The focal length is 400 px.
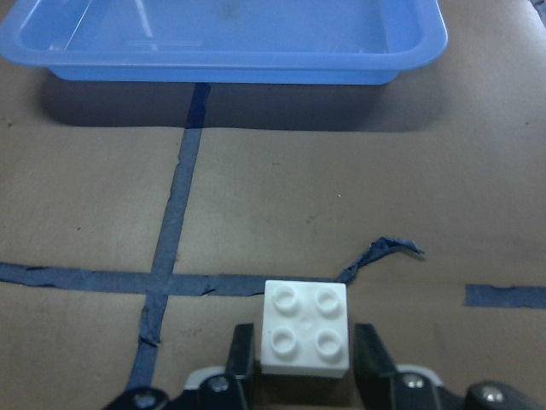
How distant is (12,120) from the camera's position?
9.28 inches

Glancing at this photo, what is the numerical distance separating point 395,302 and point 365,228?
3.8cm

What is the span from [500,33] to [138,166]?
261mm

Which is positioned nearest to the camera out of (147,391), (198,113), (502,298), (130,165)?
(147,391)

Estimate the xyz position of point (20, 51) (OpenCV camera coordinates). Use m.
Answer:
(-0.142, -0.086, 0.220)

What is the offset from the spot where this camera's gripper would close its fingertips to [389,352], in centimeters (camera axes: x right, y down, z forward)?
(3.5, 0.3, 0.2)

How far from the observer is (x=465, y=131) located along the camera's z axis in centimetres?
22.7

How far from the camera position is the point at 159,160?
0.218 m

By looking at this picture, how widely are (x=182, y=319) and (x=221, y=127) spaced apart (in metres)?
0.112

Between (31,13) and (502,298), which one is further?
(31,13)

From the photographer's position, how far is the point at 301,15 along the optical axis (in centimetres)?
29.0

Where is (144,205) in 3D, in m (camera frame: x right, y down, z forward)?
(-0.066, 0.000, 0.202)

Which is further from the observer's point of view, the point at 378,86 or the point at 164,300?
the point at 378,86

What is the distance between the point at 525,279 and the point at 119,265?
18.5 cm

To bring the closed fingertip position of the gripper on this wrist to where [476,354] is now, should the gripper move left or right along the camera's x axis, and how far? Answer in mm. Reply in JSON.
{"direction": "right", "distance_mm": 71}

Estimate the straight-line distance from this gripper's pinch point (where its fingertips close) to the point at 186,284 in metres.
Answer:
0.059

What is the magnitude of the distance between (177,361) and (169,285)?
3.4 centimetres

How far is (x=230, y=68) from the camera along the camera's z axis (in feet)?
0.696

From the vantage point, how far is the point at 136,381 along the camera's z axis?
0.157m

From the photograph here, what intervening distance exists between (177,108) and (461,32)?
0.204m

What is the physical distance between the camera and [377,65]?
0.209 metres

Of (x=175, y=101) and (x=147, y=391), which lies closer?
(x=147, y=391)

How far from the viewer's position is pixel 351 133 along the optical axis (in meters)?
0.227

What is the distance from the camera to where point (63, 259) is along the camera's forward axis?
186 millimetres

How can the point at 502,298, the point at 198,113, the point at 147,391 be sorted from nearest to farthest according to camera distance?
the point at 147,391
the point at 502,298
the point at 198,113

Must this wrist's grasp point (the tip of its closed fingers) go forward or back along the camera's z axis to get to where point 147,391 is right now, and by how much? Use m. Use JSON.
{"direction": "back", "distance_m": 0.055}

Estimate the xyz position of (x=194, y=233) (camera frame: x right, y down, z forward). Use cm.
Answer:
(-3.9, 1.4, 19.3)
